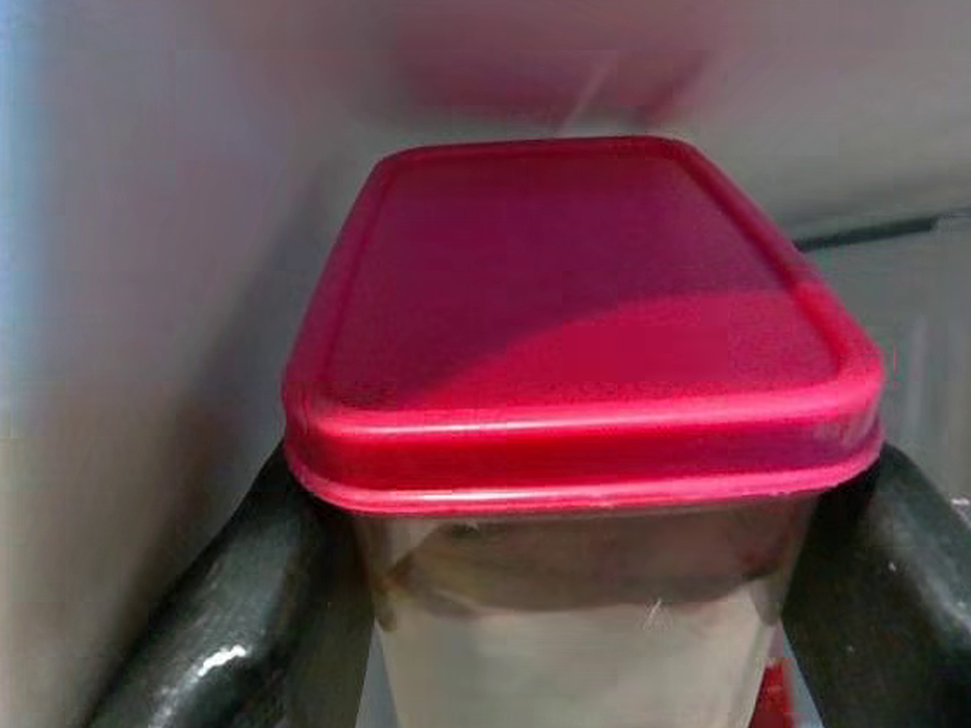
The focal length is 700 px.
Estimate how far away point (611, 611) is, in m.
0.077
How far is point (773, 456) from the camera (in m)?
0.062
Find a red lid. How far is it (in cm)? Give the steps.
Location: (554, 326)
Opposite edges: (301, 336), (844, 313)
Span in the image = sqrt((844 - 301)^2 + (336 - 313)^2) = 543 px
Actual span ≈ 5.6 cm
Depth = focal length * actual span / span in the image = 700 * 5.6 / 543 = 7.2 cm
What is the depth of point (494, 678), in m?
0.085
